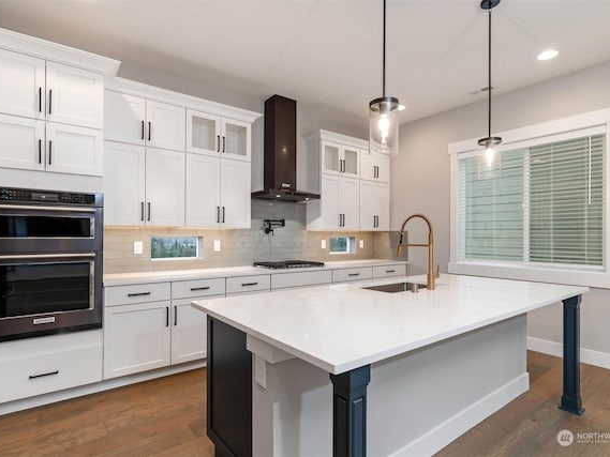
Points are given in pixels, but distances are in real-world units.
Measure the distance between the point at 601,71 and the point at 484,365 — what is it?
9.96 feet

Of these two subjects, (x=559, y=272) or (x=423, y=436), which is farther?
(x=559, y=272)

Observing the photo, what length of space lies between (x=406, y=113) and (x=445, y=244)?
5.83 ft

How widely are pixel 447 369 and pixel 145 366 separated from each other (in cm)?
230

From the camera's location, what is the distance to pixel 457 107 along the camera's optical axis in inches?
176

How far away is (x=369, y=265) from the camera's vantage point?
4.59 meters

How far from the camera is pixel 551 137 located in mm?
3740

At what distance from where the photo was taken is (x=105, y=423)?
228 centimetres

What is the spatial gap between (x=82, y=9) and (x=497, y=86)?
3897mm

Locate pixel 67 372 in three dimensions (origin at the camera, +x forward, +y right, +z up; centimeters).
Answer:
(250, -172, -105)

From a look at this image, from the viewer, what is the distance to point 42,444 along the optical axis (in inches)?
80.2

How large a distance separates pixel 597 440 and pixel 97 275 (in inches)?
137

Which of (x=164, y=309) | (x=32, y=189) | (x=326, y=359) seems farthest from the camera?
(x=164, y=309)

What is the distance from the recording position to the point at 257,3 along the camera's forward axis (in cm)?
246

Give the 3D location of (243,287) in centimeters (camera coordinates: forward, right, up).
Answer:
(343, -60, -58)

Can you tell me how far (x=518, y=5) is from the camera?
2.53m

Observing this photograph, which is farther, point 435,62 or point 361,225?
point 361,225

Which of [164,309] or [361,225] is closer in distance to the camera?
[164,309]

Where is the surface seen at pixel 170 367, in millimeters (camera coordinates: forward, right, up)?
(3095, -1190, -1236)

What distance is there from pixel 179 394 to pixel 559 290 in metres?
2.81

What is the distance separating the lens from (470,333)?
2.26 m

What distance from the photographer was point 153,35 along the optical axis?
2.82 metres

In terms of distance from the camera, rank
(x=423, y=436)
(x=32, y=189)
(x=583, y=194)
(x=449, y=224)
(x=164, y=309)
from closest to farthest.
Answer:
(x=423, y=436), (x=32, y=189), (x=164, y=309), (x=583, y=194), (x=449, y=224)
